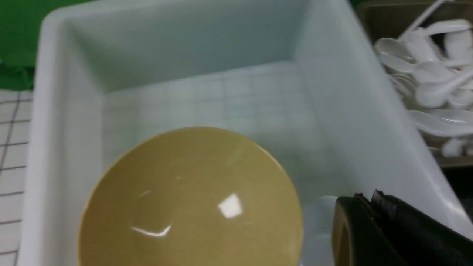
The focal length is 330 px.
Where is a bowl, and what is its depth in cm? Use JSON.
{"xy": [191, 199], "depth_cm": 41.9}
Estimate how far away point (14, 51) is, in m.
0.572
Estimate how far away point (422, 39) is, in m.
0.540
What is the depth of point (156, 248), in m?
0.395
